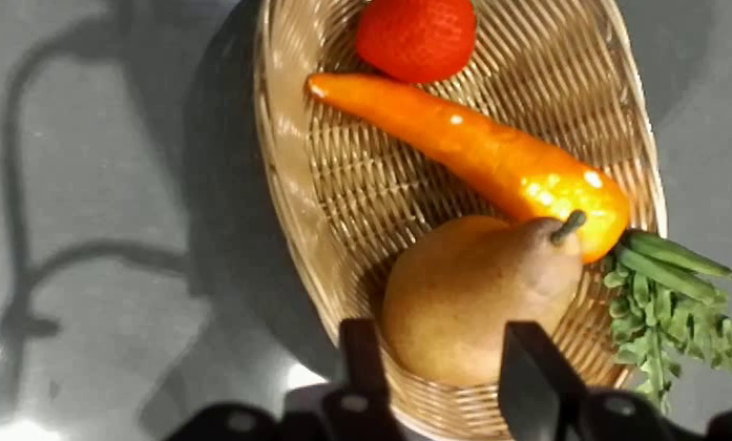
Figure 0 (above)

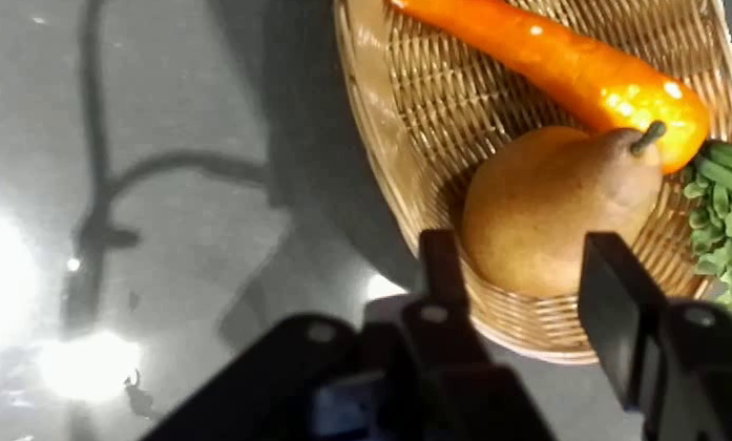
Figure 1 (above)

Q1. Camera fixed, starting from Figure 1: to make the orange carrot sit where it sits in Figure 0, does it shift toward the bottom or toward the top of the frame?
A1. toward the bottom

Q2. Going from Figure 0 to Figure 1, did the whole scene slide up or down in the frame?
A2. up

